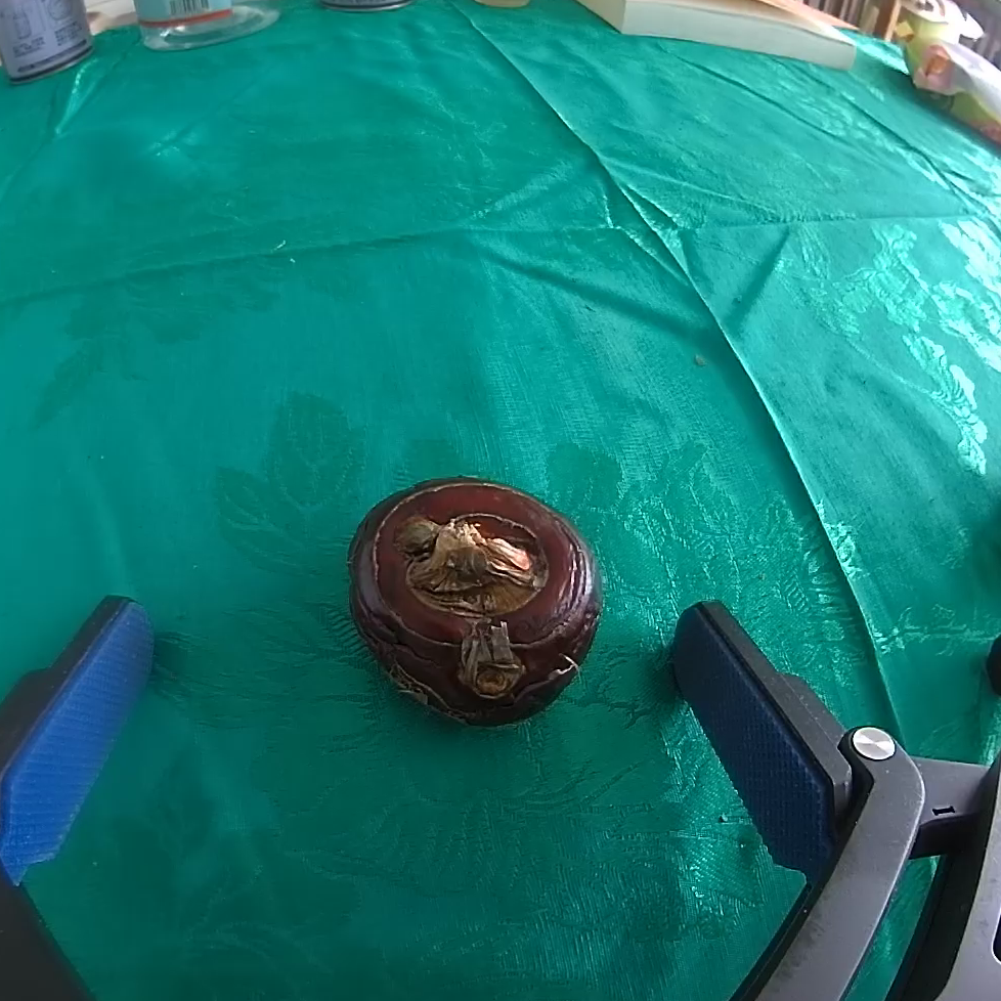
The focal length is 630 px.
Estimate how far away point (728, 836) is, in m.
0.086
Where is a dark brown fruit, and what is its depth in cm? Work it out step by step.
Location: (474, 584)
Opposite edges: (352, 543), (588, 650)
Size in the image = √((588 - 352)² + (650 - 543)²) = 259 px
Actual size ≈ 4.3 cm
Distance = focal length · actual size / size in the image = 630 · 4.3 / 259 = 10.5 cm
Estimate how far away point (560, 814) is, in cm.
9.2
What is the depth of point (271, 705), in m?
0.104
